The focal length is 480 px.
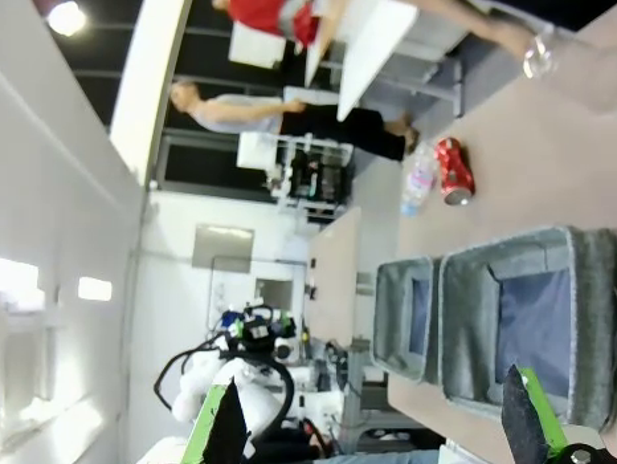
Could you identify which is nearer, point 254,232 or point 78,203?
point 78,203

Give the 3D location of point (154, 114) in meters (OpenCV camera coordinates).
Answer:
(-1.668, -1.268, 4.970)

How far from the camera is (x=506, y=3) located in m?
0.658

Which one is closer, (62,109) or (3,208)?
(3,208)

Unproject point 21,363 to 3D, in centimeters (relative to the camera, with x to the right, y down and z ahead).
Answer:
(-184.4, 80.4, 264.3)

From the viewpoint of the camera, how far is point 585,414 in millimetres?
396

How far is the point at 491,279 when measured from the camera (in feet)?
2.245

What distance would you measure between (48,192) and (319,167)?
2897mm

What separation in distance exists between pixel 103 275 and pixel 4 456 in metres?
2.257

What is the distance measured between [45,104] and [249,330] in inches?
104.56

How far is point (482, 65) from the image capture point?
257.0cm

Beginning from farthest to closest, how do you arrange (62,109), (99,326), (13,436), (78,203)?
(99,326)
(78,203)
(62,109)
(13,436)

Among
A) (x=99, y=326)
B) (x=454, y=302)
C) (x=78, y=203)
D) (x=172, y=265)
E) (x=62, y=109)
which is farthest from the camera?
(x=172, y=265)

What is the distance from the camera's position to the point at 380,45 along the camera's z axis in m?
2.244

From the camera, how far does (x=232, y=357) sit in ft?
3.361

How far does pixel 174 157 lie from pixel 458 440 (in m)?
5.422

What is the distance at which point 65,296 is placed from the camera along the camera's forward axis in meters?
3.422

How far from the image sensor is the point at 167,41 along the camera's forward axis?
4.997 m

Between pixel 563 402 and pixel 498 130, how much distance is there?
0.448 metres

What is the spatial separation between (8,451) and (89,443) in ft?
5.024

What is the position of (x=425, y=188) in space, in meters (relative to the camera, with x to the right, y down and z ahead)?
(0.244, -0.092, 0.994)

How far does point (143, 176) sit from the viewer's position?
514.4 cm

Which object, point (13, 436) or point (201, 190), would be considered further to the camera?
point (201, 190)
